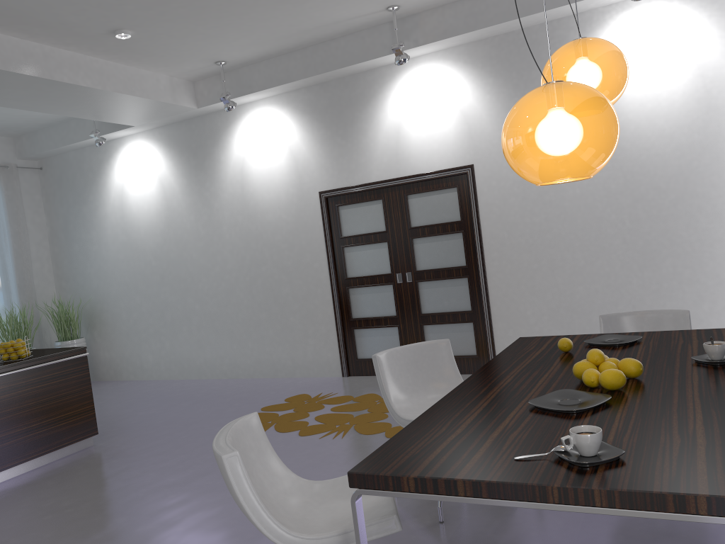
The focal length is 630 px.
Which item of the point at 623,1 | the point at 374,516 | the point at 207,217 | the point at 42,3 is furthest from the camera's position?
the point at 207,217

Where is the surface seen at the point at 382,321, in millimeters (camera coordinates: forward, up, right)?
(6698, -533, 215)

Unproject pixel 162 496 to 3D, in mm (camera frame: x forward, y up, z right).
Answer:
(3961, -1414, -1262)

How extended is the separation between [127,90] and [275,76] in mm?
1504

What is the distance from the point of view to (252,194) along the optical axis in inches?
287

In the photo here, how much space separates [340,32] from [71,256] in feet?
17.0

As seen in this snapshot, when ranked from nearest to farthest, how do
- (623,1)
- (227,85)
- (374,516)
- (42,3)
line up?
(374,516), (42,3), (623,1), (227,85)

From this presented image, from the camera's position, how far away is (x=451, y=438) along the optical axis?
1935 millimetres

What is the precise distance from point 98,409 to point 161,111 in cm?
338

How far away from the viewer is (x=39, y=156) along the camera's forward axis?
8671 millimetres

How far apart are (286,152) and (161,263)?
235 cm

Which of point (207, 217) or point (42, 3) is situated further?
point (207, 217)

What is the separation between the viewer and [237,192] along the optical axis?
7.39 m

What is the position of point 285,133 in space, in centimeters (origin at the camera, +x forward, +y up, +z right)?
(701, 155, -86)

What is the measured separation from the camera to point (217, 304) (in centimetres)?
769

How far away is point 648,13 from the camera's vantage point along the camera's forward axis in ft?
17.3

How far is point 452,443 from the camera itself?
1.88 m

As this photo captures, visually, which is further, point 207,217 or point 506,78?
point 207,217

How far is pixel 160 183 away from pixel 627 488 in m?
7.41

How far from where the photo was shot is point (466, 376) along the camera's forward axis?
6.23m

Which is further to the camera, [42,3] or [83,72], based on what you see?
[83,72]

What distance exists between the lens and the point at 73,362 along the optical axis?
17.2 feet

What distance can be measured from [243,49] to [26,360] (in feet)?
11.6
